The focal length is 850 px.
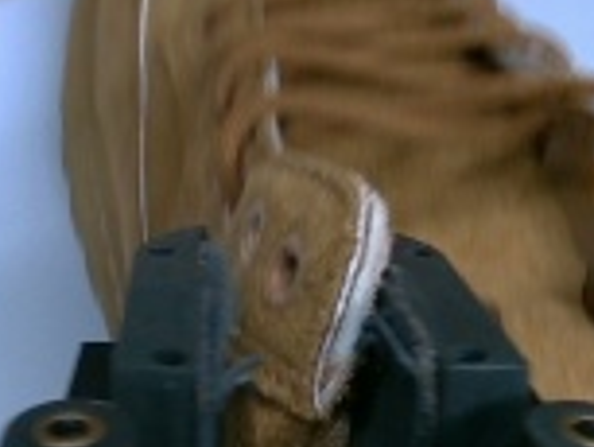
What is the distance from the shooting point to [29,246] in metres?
0.235

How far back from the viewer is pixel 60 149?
24.7 centimetres

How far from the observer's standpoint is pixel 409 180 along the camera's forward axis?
16.1 centimetres

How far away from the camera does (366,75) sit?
165mm

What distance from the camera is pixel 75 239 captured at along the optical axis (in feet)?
0.786

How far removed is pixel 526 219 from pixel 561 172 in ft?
0.039

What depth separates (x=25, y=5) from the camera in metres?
0.259

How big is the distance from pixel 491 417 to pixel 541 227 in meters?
0.085

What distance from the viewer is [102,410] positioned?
2.89 inches

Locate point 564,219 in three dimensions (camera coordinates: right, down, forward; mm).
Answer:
(49, -1, 161)

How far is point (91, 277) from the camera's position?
0.753 feet

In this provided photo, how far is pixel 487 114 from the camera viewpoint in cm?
16.7

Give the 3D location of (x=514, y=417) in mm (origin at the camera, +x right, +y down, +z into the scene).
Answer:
(20, 18, 80)

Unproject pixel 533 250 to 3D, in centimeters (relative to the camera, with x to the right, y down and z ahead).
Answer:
(4.2, 0.5, 15.5)
